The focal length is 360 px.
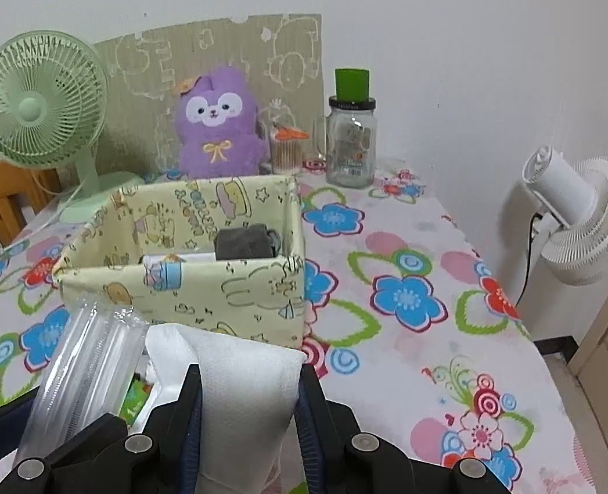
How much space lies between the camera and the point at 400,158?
0.690 metres

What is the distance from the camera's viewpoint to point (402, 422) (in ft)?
0.774

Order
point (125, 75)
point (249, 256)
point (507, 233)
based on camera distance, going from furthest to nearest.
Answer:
point (507, 233) > point (125, 75) > point (249, 256)

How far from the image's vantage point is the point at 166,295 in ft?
0.782

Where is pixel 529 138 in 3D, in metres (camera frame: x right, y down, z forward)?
(0.519, -0.255, 0.671)

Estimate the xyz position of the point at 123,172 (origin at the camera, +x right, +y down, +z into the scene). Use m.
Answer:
(-0.338, -0.151, 0.611)

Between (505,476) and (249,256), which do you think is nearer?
(505,476)

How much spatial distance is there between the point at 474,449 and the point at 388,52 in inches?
24.32

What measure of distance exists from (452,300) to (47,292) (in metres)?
0.466

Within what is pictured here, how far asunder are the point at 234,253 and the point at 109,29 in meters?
0.519

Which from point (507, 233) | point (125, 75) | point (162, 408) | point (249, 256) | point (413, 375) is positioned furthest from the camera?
point (507, 233)

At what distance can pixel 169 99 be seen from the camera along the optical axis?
588mm

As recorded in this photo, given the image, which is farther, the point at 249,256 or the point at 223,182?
the point at 223,182

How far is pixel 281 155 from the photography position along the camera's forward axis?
592mm

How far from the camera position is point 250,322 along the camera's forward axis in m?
0.260

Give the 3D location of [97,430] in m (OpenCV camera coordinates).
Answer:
(-0.068, 0.061, 0.094)

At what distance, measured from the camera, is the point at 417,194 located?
554mm

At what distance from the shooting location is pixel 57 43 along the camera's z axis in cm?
32.8

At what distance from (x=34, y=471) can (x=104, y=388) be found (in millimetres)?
64

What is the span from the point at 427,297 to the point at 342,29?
0.480 meters

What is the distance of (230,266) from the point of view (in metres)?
0.232

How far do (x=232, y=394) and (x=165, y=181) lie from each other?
588 mm

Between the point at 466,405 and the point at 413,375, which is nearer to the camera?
the point at 466,405
